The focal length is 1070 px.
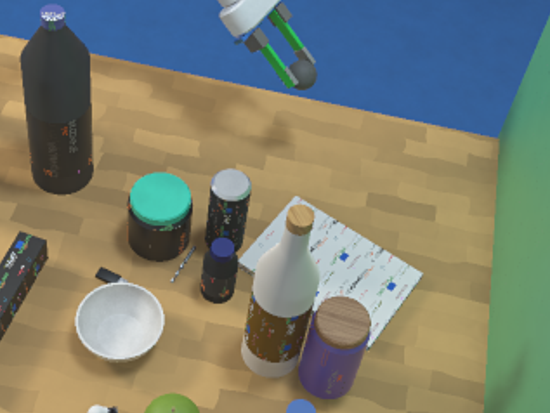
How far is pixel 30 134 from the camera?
1.429m

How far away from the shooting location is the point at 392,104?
2.593 m

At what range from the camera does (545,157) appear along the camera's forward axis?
132.2 centimetres

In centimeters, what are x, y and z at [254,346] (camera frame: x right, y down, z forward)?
(-2.6, 17.3, 133.1)

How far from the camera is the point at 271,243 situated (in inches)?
58.37

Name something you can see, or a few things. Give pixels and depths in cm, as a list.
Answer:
- jar [333, 347]: 126.5 cm

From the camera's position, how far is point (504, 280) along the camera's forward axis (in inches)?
55.84

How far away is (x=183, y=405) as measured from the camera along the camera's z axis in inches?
49.89

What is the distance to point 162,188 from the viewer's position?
141.1cm

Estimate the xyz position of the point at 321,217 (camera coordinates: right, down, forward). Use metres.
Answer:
(0.066, 0.016, 1.519)

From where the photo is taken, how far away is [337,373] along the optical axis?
130.4cm
